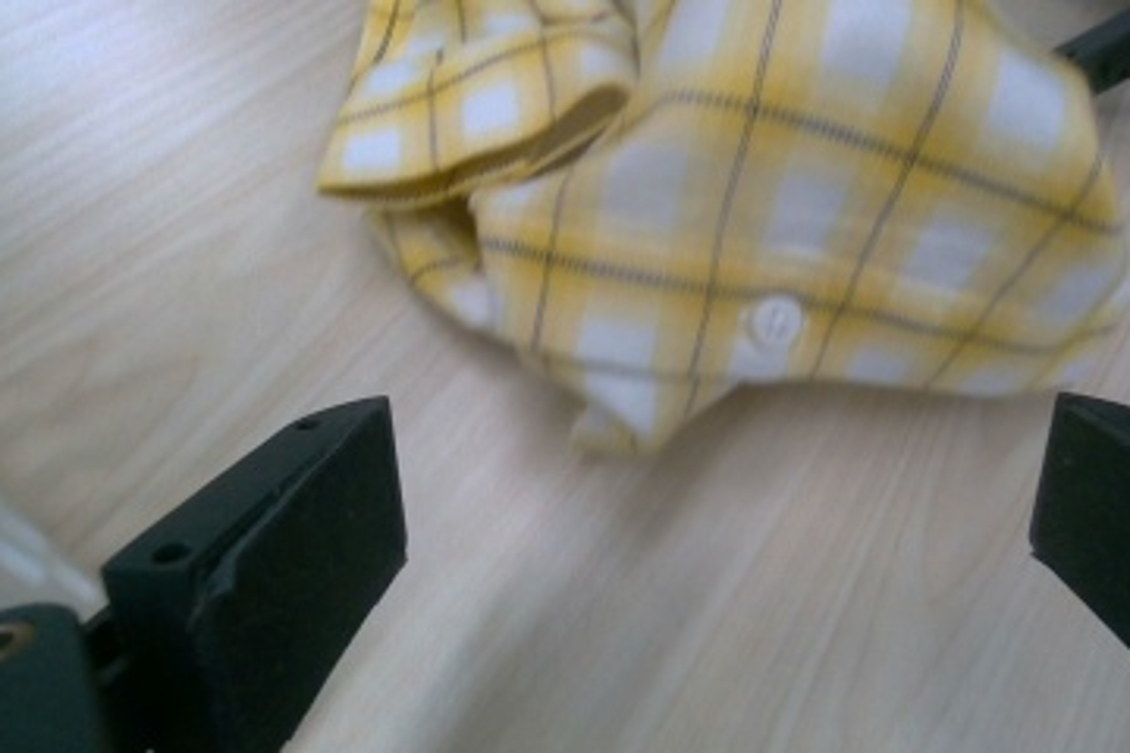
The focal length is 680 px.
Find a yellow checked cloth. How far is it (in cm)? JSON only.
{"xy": [720, 196], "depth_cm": 11.4}
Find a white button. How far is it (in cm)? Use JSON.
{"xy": [776, 315], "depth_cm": 12.7}
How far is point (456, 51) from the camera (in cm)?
17.3
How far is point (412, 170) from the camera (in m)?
0.153
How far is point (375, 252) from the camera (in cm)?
17.5
